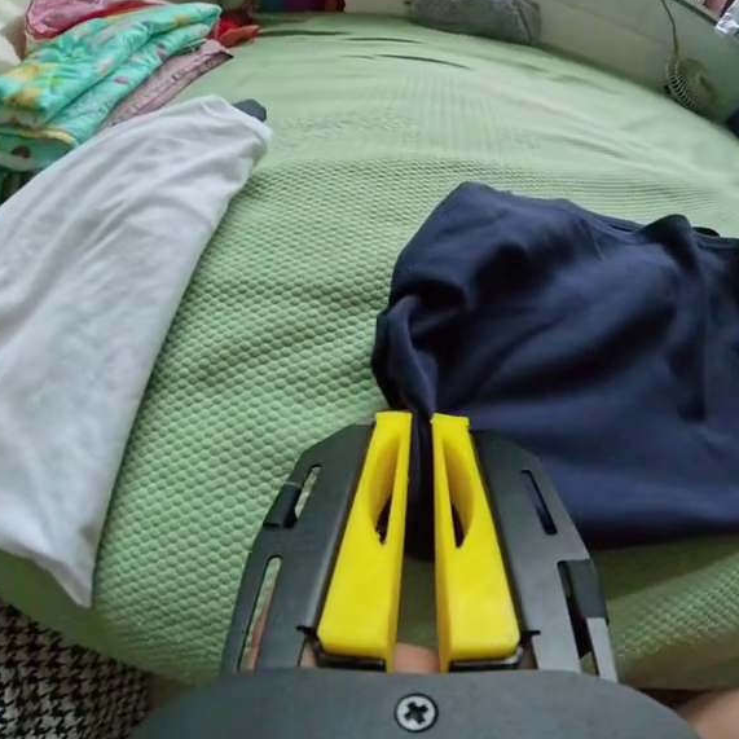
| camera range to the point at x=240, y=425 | 21.8 cm |
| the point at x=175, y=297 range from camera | 23.2 cm |
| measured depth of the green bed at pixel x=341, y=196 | 30.6 cm |
